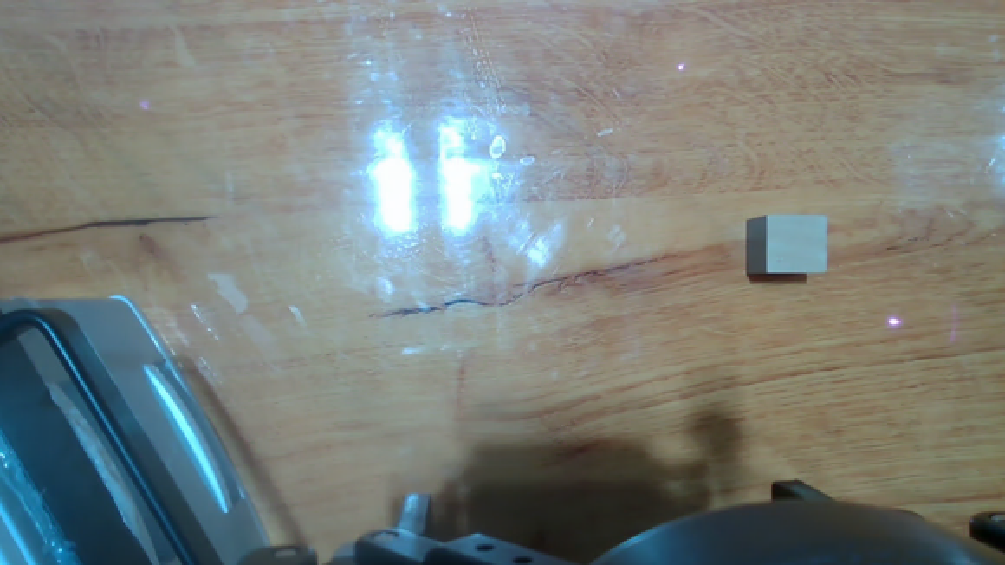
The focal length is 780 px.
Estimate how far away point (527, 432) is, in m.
0.430
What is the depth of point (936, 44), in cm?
42.2
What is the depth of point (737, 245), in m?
0.425
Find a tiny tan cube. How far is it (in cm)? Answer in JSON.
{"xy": [787, 236], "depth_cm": 39.7}
